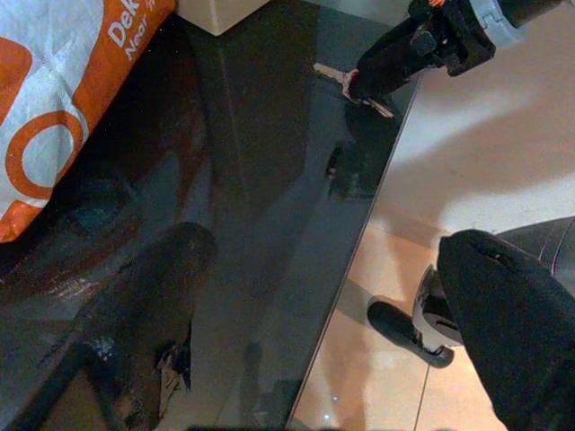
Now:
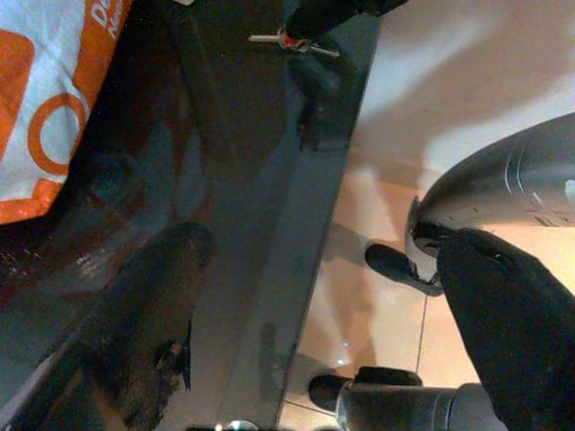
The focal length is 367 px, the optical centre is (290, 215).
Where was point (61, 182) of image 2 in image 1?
[40, 207]
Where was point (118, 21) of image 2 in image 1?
[138, 42]
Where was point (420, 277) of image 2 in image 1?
[425, 346]
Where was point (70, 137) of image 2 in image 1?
[60, 159]
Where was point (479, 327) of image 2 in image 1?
on the gripper
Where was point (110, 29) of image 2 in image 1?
[128, 50]
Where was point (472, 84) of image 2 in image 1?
[503, 152]
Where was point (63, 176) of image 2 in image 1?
[43, 200]
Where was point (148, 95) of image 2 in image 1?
[156, 123]
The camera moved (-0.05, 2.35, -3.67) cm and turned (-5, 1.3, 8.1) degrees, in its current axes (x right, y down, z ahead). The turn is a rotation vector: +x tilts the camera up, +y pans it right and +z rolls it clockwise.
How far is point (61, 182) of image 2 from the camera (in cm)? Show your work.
Same point in image 1: (40, 207)
Lens distortion: small
Corrected for the turn = (40, 207) rotated by (5, -1.3, -8.1) degrees = (26, 211)
Disparity in x = 26 - 61 = -35 px
Pixels from centre = 26 - 290 = -264 px
Depth = (focal length * move right - pixels from centre * move ahead) / disparity = (367 * (-0.05) - (-264) * (-3.67)) / (-35) = (-18.35 - 968.88) / (-35) = -987.23 / (-35) = 28.2 cm
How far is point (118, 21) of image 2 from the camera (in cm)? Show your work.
Same point in image 1: (138, 42)
Lens distortion: small
Corrected for the turn = (138, 42) rotated by (5, -1.3, -8.1) degrees = (95, 25)
Disparity in x = 95 - 118 = -23 px
Pixels from centre = 95 - 290 = -195 px
Depth = (focal length * move right - pixels from centre * move ahead) / disparity = (367 * (-0.05) - (-195) * (-3.67)) / (-23) = (-18.35 - 715.65) / (-23) = -734 / (-23) = 31.9 cm
